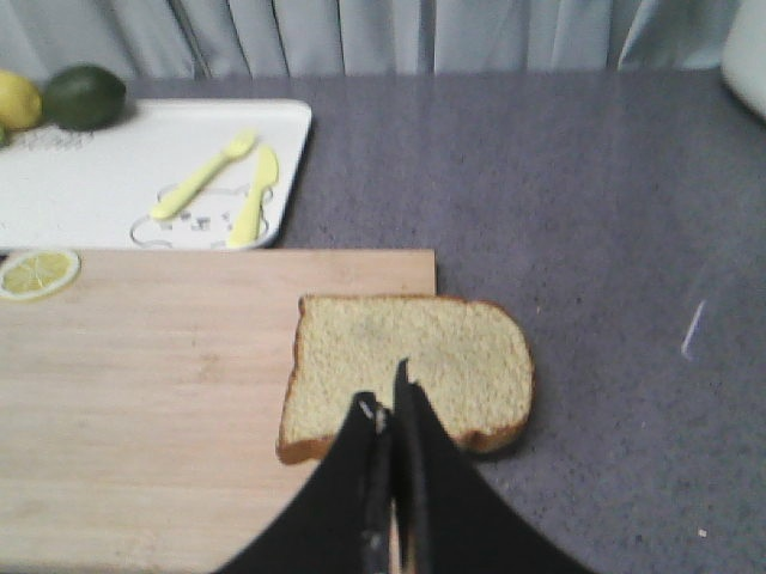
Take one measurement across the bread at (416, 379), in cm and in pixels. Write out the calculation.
True size: about 13.8 cm
Edge pixels: (289, 379), (532, 379)
Size in pixels = 532 - 289 = 243 px
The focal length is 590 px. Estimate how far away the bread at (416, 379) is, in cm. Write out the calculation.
Distance = focal length * true size / size in pixels = 590 * 13.8 / 243 = 33.5 cm
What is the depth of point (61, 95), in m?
0.596
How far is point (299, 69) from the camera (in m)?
0.745
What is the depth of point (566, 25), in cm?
69.0
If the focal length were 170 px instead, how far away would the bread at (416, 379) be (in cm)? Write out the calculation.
Distance = focal length * true size / size in pixels = 170 * 13.8 / 243 = 9.7 cm
